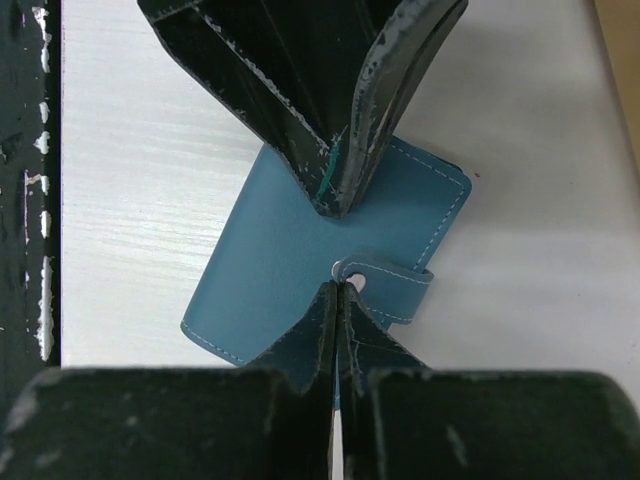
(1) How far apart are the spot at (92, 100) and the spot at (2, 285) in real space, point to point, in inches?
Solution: The distance is about 3.6 inches.
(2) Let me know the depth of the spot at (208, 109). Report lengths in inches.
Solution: 7.0 inches.
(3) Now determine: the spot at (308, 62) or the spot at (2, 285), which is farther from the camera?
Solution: The more distant is the spot at (2, 285).
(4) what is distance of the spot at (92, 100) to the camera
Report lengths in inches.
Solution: The spot at (92, 100) sits about 7.1 inches away.
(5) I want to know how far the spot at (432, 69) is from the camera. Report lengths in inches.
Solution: It's about 6.6 inches away.
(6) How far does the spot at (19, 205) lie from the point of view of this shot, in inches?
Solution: I'd say 7.4 inches.
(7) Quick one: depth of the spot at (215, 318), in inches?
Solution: Its depth is about 6.5 inches.
